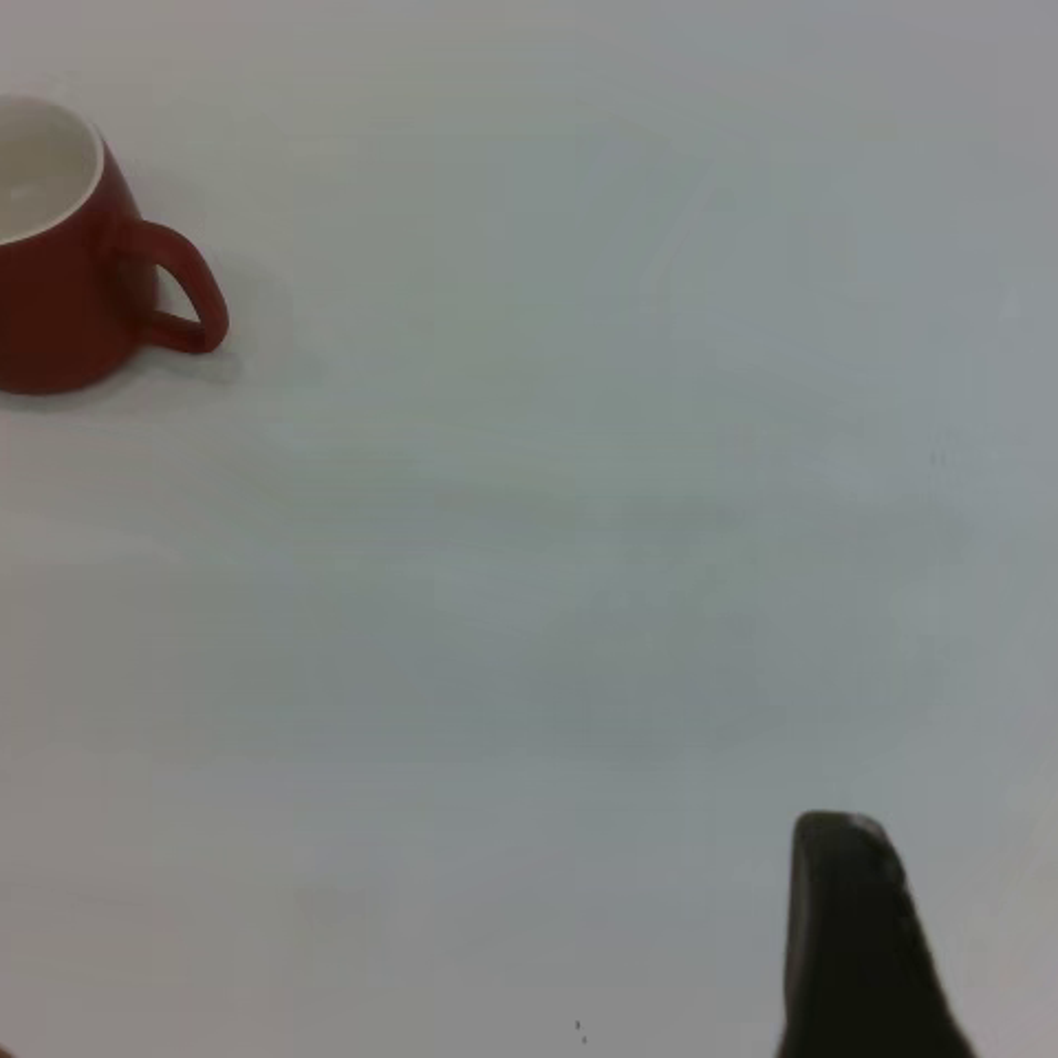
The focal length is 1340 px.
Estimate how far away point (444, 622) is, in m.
0.509
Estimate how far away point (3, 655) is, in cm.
49.0
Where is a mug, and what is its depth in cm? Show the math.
Location: (14, 241)
Edges: (4, 95), (88, 385)
Size in the image = √((88 - 4)² + (385 - 95)²) = 302 px
Physical size ≈ 11.1 cm
Depth = focal length · physical size / size in the image = 1340 · 11.1 / 302 = 49.3 cm
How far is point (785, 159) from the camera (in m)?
0.643
